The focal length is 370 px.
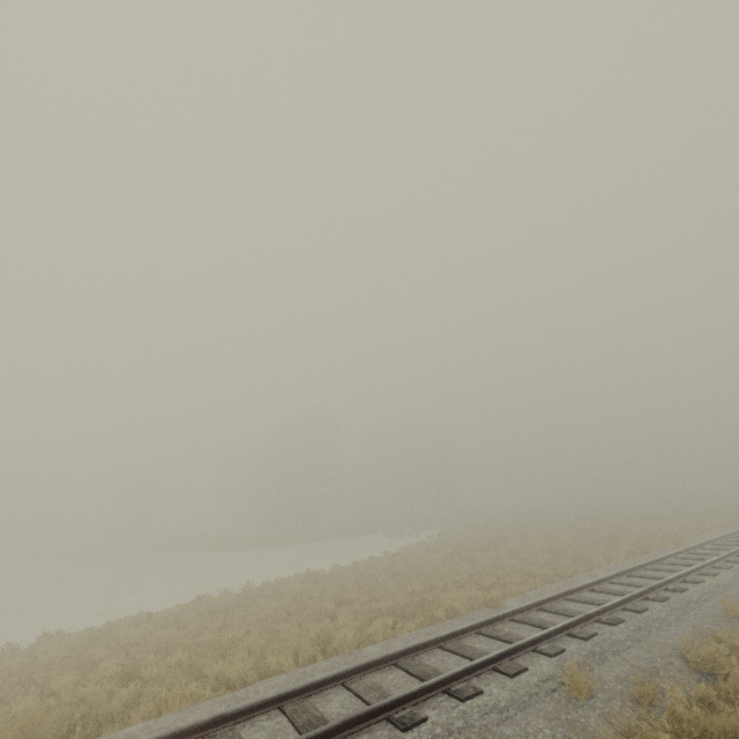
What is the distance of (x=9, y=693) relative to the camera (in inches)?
353

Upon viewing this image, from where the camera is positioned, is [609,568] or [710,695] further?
[609,568]

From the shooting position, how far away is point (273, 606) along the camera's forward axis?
1465cm

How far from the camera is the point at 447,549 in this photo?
23.1m

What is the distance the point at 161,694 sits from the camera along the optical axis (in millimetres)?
7887

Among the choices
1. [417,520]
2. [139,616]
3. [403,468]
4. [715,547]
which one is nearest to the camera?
[139,616]

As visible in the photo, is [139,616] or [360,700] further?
[139,616]

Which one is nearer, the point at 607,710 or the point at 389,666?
the point at 607,710

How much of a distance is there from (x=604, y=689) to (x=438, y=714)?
9.88 ft

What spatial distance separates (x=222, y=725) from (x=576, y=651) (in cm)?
679

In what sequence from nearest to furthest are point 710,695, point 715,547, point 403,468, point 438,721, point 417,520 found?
point 438,721 < point 710,695 < point 715,547 < point 417,520 < point 403,468

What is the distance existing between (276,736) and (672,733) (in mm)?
6059

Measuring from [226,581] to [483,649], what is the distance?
895 inches

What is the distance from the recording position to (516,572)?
15.9 metres

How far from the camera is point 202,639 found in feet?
37.0

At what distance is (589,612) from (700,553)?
996 centimetres

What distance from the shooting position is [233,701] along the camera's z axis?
23.5ft
